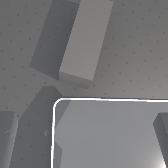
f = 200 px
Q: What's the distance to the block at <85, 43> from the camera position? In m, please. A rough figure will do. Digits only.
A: 0.17
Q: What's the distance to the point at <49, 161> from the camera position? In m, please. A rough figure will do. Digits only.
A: 0.18
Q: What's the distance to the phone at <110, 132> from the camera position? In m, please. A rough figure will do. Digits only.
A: 0.19
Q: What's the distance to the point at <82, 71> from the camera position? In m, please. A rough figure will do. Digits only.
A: 0.17
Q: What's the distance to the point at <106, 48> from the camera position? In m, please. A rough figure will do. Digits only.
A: 0.21
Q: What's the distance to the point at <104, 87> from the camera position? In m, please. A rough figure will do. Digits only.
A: 0.20
